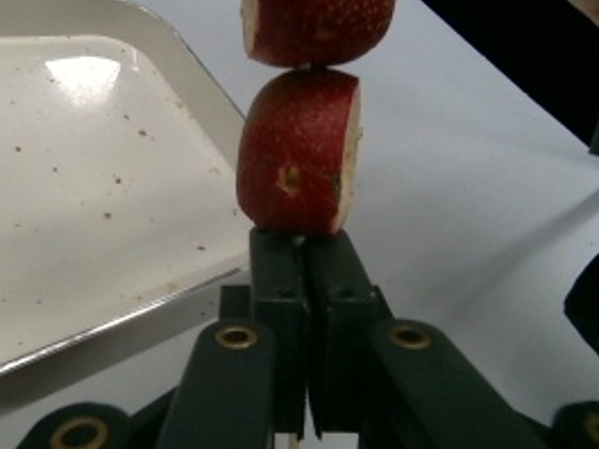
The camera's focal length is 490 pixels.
### Camera distance of the spot at column 193, row 388? Tell me briefly.
About 5.9 cm from the camera.

### Depth ordering question: the spot at column 584, row 227 in front of the spot at column 39, row 202 relative to the camera?
No

### How far does the spot at column 309, row 173 lie from the point of view of this shot? Tell me briefly.
Approximately 8.7 cm.

### In terms of distance to the camera, which is greater: the spot at column 57, row 30 or the spot at column 477, row 277? Tell me briefly.
The spot at column 477, row 277, by depth.

### What's the straight distance from the spot at column 561, row 314 over to the spot at column 584, row 227? Tell me briefly.
Roughly 9.8 cm in a straight line.

